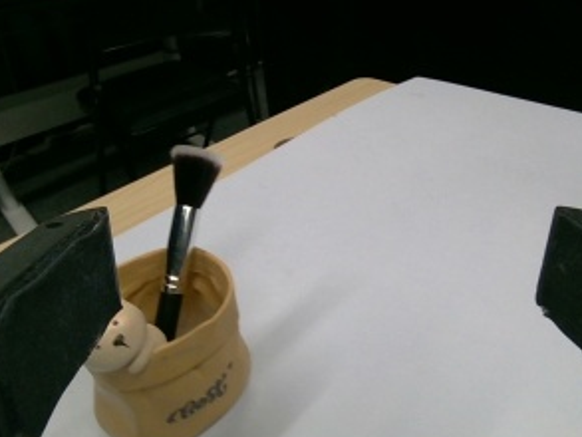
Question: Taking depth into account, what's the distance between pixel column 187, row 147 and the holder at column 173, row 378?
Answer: approx. 11.3 centimetres

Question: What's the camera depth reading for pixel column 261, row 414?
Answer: approx. 23.1 centimetres

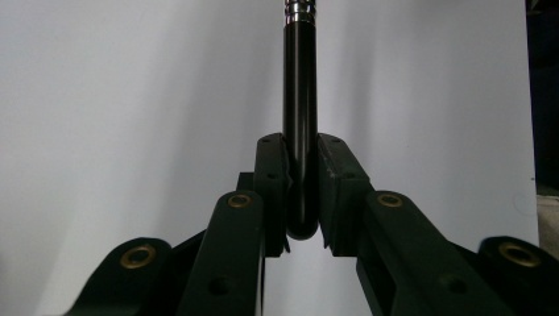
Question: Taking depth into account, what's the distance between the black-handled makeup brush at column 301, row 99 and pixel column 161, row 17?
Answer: approx. 17.2 centimetres

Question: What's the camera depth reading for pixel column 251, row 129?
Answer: approx. 18.4 centimetres

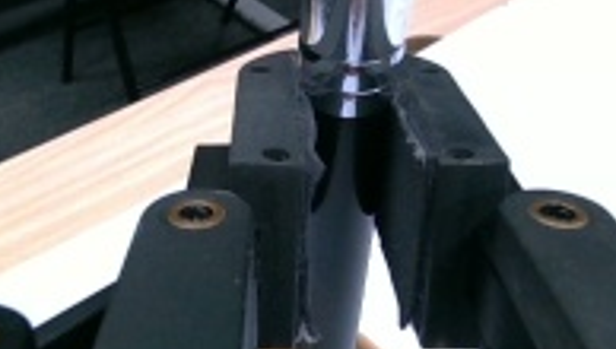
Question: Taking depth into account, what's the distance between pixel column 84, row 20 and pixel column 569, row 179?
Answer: approx. 151.9 centimetres

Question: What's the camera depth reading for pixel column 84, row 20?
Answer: approx. 165.2 centimetres

